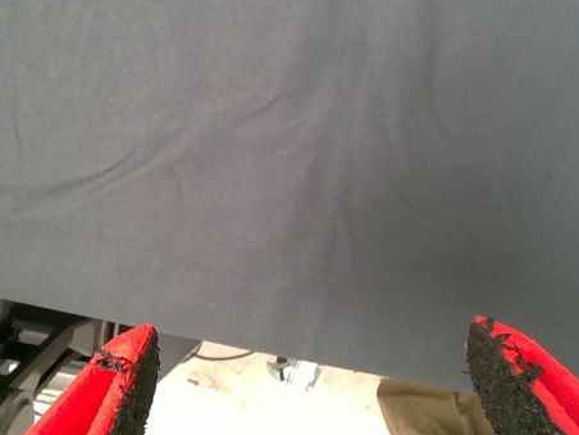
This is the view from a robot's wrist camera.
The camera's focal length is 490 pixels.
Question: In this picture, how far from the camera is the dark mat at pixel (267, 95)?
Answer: about 9.1 in

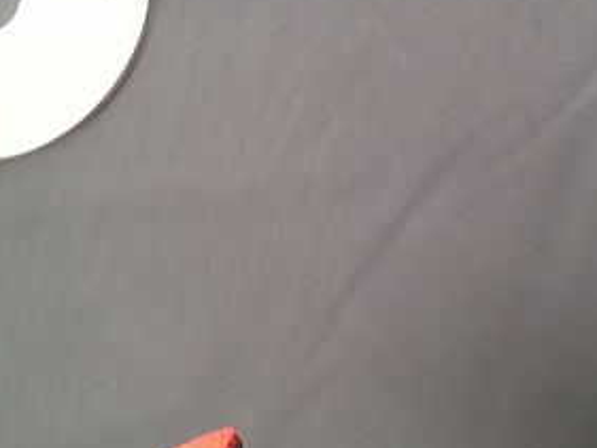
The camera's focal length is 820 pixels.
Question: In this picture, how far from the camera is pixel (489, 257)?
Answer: about 13.3 in

